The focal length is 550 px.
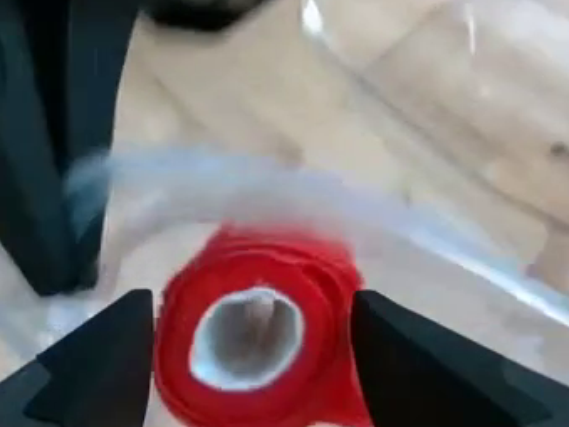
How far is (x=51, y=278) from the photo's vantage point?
100 mm

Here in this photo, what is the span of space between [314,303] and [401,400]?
0.025 m

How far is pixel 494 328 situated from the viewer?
371 millimetres

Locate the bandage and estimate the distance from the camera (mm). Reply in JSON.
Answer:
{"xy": [254, 337], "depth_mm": 107}

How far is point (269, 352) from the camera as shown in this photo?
0.106m

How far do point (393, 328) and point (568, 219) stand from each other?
33.8cm

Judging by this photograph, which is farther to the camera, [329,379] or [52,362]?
[329,379]

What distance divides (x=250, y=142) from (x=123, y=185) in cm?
39.0

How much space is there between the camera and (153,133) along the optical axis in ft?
1.783

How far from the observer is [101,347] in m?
0.075

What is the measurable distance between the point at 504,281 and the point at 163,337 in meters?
0.325

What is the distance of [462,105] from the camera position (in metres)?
0.440

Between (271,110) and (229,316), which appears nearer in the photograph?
(229,316)

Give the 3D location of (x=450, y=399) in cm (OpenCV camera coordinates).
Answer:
(2.1, 2.4, 7.4)

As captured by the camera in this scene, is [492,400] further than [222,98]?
No

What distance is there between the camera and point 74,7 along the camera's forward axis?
9.9cm

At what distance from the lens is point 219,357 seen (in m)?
0.105

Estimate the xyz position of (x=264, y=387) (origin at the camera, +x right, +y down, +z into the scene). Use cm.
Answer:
(-0.4, 3.3, 10.3)
